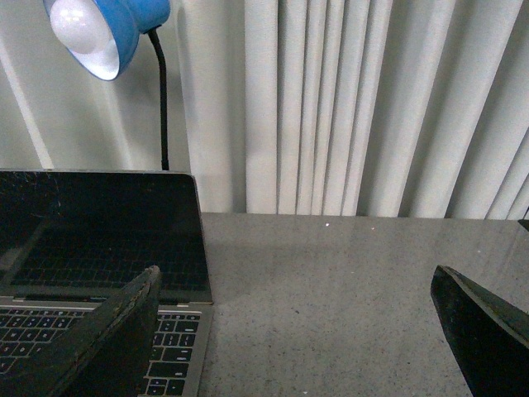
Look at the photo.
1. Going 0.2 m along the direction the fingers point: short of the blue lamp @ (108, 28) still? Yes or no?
Yes
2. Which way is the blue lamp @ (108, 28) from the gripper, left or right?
left
